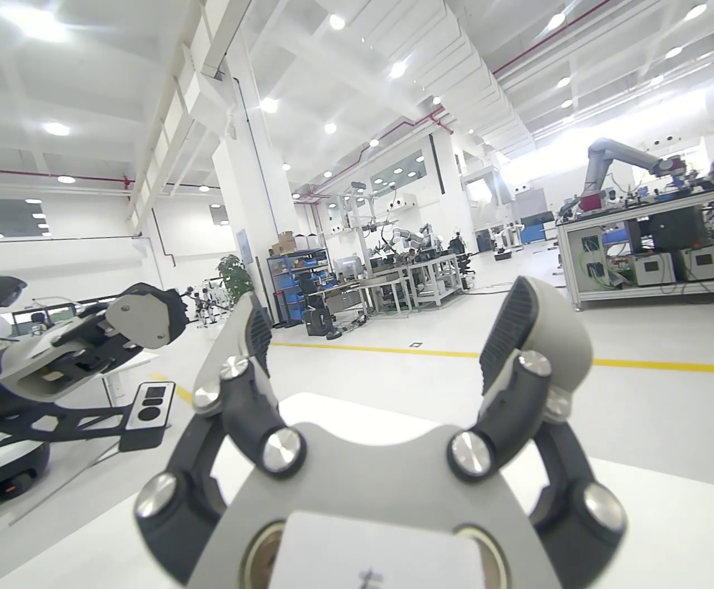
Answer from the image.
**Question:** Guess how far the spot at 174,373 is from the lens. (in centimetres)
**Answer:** 351.4 cm

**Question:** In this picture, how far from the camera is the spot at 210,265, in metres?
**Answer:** 6.671 m

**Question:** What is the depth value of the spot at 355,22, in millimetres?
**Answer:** 3382 mm

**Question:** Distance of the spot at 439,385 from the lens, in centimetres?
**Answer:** 188.6 cm

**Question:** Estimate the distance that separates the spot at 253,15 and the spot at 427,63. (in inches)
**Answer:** 106.4 in

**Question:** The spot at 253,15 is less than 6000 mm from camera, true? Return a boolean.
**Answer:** true

